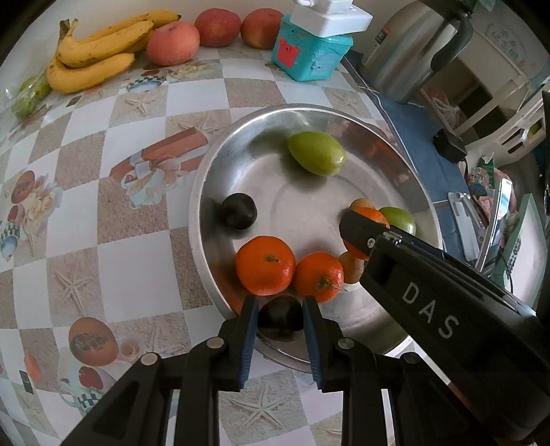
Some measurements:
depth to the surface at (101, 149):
0.156 m.
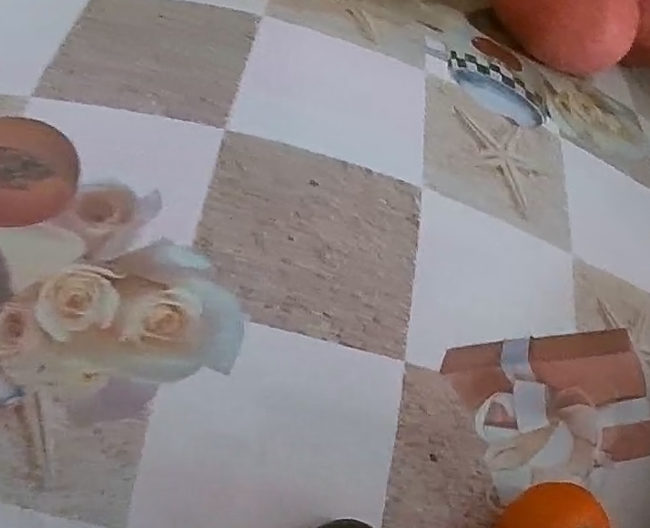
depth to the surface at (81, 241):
0.146 m.
